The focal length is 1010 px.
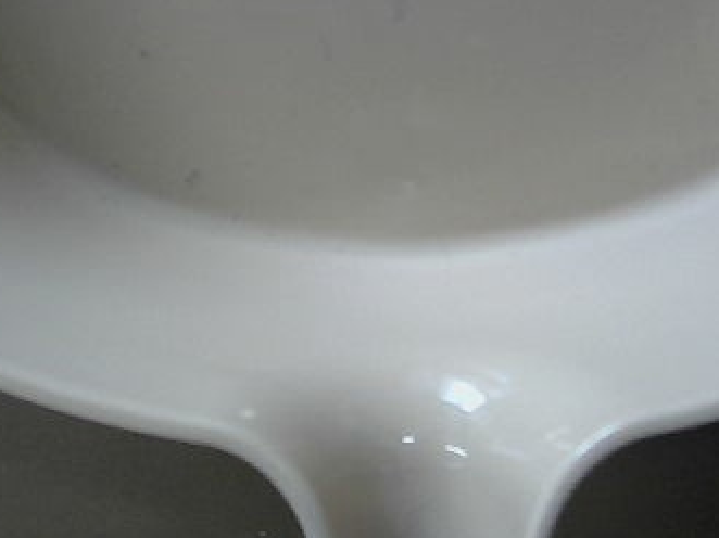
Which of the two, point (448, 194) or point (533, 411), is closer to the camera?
point (533, 411)

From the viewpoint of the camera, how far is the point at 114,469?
0.196 meters

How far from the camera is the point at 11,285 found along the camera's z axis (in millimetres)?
158

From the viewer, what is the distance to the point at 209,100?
177mm

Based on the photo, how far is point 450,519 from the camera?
0.467 ft

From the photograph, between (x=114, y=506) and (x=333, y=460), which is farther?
(x=114, y=506)

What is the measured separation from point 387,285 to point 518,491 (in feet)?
0.148

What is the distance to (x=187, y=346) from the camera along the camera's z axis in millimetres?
158

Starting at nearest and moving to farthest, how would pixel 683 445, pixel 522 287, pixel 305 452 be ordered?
1. pixel 305 452
2. pixel 522 287
3. pixel 683 445

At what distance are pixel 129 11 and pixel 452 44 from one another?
56 millimetres

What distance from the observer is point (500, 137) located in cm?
17.7

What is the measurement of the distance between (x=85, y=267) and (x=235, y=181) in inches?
1.22

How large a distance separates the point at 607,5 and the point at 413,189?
4.6cm

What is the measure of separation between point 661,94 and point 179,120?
0.277ft

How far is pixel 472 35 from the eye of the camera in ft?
0.569

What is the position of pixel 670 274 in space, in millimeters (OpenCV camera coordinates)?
(51, 1, 166)

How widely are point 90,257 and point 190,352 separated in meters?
0.026

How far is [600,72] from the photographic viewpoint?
0.572ft

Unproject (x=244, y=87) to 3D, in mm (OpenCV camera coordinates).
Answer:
(-20, -32, 176)

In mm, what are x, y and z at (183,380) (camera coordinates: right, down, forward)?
(-26, 17, 151)

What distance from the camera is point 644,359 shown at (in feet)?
0.505

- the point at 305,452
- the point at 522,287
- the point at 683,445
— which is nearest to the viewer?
the point at 305,452
